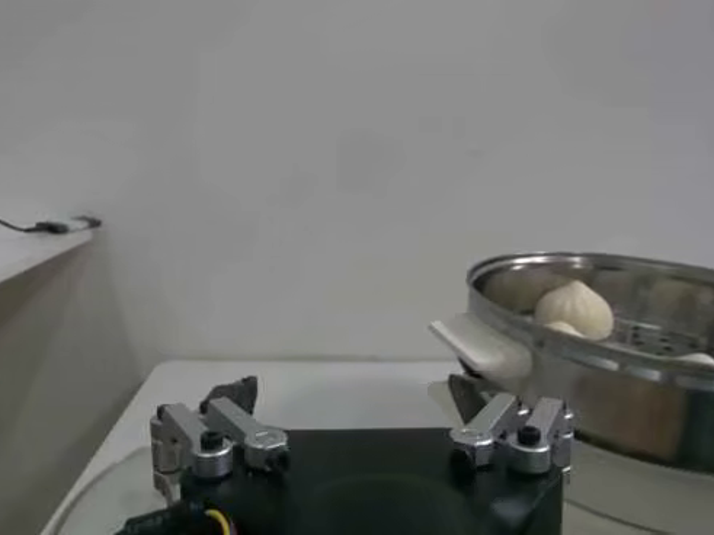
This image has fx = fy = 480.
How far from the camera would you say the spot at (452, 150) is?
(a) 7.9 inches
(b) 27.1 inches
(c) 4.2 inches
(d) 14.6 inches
(b)
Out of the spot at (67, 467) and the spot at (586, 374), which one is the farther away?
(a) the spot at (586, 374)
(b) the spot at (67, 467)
(b)
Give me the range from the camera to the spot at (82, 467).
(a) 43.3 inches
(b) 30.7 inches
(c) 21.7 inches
(b)
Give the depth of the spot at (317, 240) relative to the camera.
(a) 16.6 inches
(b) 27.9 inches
(b)
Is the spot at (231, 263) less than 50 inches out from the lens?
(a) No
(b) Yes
(b)
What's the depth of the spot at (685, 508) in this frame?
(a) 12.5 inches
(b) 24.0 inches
(a)
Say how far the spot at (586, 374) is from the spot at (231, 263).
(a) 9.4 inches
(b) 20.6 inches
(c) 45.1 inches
(b)
